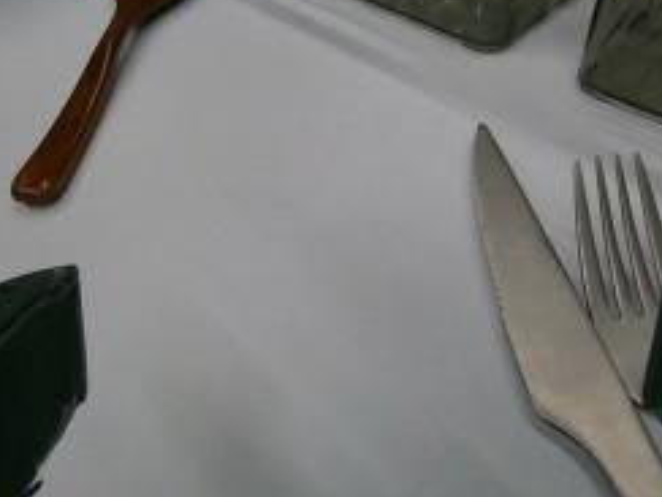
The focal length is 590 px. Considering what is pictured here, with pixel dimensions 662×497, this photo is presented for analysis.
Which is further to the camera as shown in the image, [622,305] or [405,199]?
[405,199]

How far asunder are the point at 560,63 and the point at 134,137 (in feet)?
0.511

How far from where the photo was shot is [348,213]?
0.584 ft

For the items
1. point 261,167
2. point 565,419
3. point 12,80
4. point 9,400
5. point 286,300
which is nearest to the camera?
point 9,400

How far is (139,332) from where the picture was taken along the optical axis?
15.7 centimetres

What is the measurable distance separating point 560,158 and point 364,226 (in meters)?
0.065

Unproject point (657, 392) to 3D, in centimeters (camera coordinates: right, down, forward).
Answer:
(4.5, 2.0, 8.3)

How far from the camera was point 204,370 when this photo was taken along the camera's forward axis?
0.488ft

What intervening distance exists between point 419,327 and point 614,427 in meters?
0.048

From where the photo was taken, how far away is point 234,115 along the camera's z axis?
21.2cm

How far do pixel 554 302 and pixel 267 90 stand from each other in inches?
5.07

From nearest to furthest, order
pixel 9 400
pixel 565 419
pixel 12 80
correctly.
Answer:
1. pixel 9 400
2. pixel 565 419
3. pixel 12 80

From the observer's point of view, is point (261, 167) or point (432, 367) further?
point (261, 167)

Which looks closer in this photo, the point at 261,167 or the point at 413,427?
the point at 413,427

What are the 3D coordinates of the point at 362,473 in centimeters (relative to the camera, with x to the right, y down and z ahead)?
(0.7, 4.9, 13.0)

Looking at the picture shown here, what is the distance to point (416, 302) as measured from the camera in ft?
0.513

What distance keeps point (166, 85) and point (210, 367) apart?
0.421 feet

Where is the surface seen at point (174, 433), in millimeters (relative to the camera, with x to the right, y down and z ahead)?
(-37, 44, 139)

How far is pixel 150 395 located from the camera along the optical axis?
146mm

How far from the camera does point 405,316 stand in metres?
0.154

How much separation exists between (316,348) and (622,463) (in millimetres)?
71

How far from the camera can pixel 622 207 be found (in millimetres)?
168

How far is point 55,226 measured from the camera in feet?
0.609
